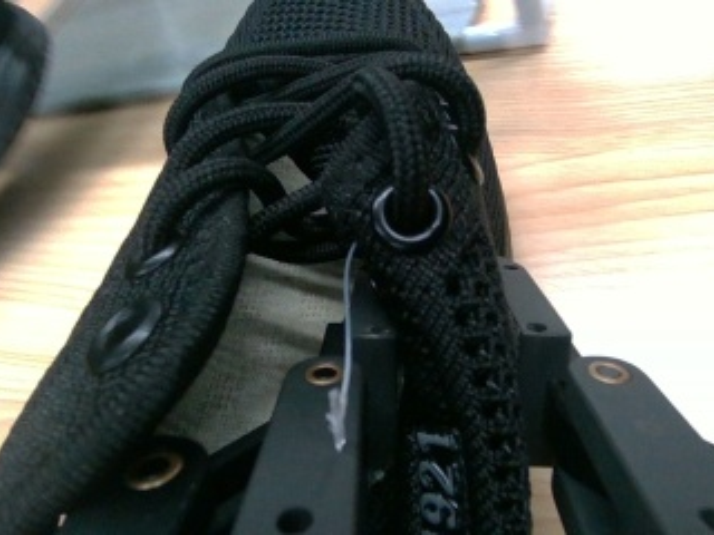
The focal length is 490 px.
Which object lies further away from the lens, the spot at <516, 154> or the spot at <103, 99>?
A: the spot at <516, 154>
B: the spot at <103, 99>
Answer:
B
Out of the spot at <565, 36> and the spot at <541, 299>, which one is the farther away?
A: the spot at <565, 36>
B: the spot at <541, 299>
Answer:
A
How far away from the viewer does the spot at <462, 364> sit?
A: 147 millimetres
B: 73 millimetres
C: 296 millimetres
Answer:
B
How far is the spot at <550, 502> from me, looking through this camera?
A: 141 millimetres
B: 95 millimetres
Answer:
B
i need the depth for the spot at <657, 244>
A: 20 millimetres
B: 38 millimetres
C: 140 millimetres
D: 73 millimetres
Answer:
C
